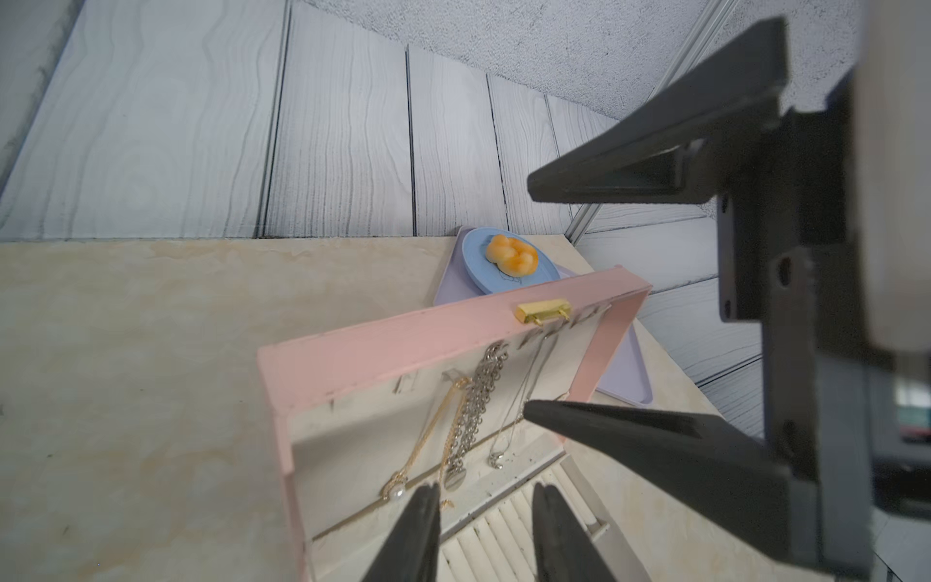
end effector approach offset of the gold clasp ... 75 millimetres
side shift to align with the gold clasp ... 32 millimetres right
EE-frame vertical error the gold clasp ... 16 millimetres up
